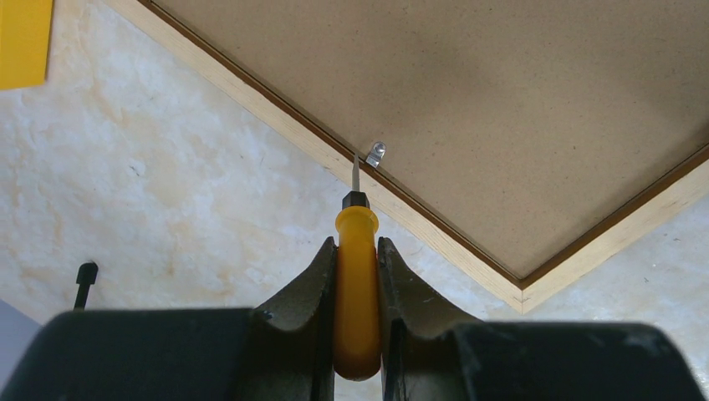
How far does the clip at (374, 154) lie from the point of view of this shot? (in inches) Maybe 8.7 in.
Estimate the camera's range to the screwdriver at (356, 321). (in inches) Approximately 4.1 in.
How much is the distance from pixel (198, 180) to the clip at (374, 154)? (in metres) ~0.149 m
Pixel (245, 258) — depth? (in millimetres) It's about 305 mm away.
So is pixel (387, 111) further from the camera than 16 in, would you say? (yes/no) no
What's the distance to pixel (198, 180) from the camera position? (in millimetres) The depth is 282 mm.
